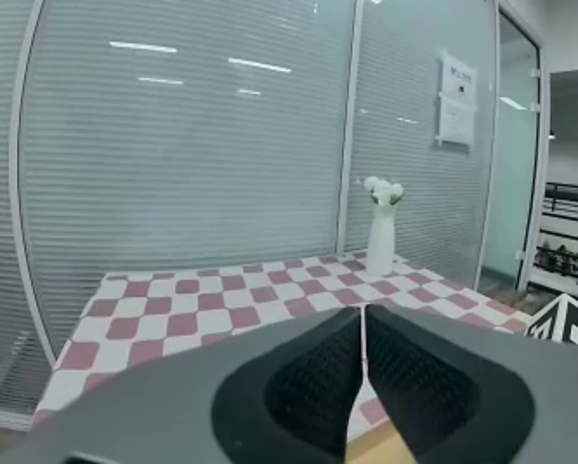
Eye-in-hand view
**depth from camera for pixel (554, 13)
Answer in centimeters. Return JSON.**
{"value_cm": 105.2}

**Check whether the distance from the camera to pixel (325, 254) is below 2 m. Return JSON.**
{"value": true}

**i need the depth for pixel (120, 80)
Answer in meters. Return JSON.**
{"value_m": 0.650}

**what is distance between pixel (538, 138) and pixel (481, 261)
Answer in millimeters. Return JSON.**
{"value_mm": 1303}

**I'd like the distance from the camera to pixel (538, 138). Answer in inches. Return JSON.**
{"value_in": 58.5}

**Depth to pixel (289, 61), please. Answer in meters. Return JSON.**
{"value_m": 0.773}

